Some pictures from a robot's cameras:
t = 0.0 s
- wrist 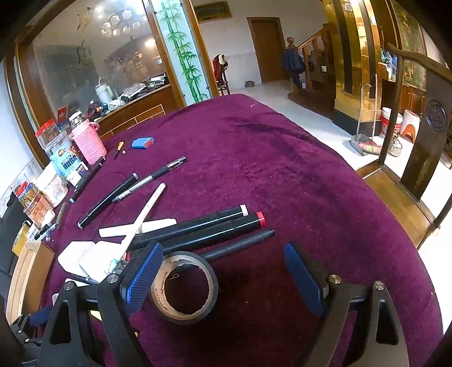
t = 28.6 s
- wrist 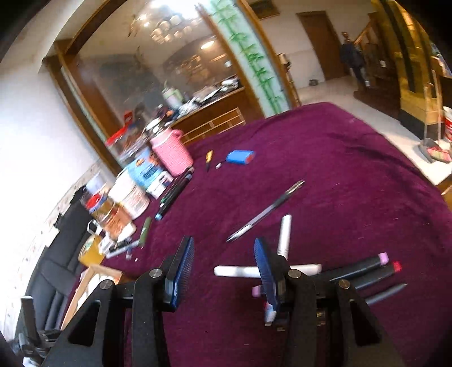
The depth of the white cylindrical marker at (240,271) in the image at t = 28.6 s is 7.6 inches.
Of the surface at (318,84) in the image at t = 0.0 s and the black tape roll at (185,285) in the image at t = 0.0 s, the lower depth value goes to the black tape roll at (185,285) in the image at t = 0.0 s.
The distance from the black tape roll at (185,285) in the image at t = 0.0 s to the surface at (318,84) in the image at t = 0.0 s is 130.6 inches.
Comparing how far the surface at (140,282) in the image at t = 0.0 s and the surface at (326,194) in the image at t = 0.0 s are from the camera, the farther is the surface at (326,194) in the image at t = 0.0 s.
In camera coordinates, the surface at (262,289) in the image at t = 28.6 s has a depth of 6.2 inches.
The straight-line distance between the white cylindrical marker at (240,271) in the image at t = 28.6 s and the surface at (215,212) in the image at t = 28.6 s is 5.4 inches.
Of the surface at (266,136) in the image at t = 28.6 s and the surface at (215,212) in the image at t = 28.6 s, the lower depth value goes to the surface at (215,212) in the image at t = 28.6 s.
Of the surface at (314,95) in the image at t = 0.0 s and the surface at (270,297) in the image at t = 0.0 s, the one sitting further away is the surface at (314,95) in the image at t = 0.0 s.
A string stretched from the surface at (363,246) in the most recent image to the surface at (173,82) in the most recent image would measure 56.4 inches.
